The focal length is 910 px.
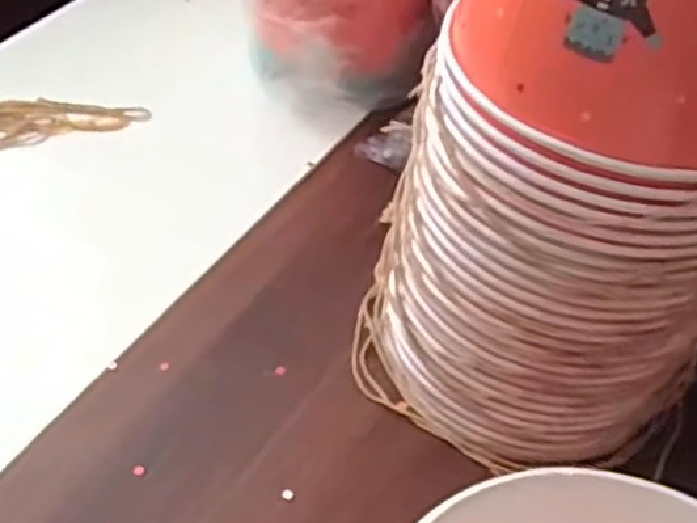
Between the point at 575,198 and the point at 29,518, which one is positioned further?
the point at 29,518

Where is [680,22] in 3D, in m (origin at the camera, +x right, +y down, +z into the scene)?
(0.116, -0.083, 0.327)

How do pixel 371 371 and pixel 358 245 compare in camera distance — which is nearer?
pixel 371 371

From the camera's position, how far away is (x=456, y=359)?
473 mm

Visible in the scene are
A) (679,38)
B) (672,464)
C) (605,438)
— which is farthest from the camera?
(672,464)

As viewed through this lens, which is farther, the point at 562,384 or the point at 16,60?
the point at 16,60

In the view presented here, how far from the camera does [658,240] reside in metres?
0.383

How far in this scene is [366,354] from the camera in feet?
1.763

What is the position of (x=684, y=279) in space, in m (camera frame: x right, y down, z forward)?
(0.145, 0.008, 0.405)

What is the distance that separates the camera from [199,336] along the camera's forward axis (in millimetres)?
532

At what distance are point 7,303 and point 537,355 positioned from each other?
1.443 feet

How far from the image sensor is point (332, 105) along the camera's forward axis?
695mm

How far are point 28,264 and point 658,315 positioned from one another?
1.594 ft

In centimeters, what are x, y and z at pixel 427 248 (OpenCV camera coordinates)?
(3.9, -0.7, 45.7)

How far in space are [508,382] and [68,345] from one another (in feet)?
1.358

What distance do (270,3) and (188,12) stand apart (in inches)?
7.81

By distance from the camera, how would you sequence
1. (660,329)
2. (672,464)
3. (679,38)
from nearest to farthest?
(679,38)
(660,329)
(672,464)

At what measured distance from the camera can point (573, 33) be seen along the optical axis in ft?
1.129

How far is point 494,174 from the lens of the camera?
400 mm

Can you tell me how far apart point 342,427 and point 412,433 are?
0.125 ft

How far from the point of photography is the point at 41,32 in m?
0.759

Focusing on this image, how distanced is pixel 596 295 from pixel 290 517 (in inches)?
7.26

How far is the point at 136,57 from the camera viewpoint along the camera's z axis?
31.33 inches
